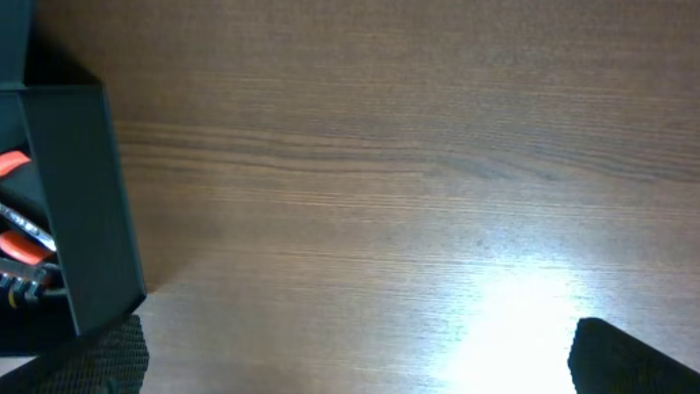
Operator: If I'm looking through this camera, how far away is point (12, 146)? Answer in inches.
Robot: Around 13.8 inches
Operator: For this image, determine the depth of point (445, 158). Answer in inches.
Robot: Around 13.4 inches
Operator: Determine the distance from point (647, 280) to point (260, 91). Answer in inches.
Robot: Around 13.8 inches
